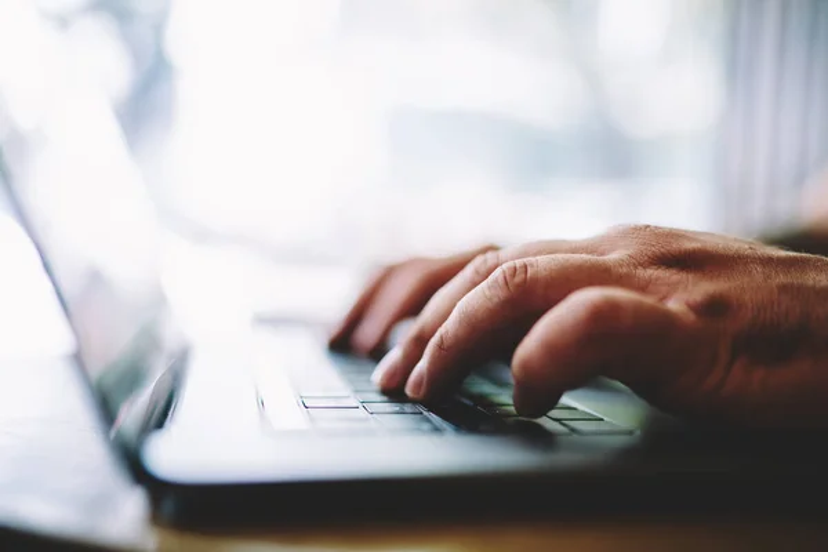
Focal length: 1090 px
Estimate the camera's range to the laptop keyboard @ (x=438, y=417). Measure in centimeters.
The camera depth at the laptop keyboard @ (x=438, y=417) is 36.0 centimetres.
What's the depth to the spot at (x=685, y=251), in centimeters?
The estimated depth of the spot at (x=685, y=251) from the camera is 40.4 centimetres.
Report the depth value at the spot at (x=821, y=340). Measure in centimeters.
In camera coordinates, the spot at (x=821, y=340) has a depth of 36.9 centimetres.
I'm checking: the spot at (x=434, y=369) further than 90 centimetres from the camera?
no
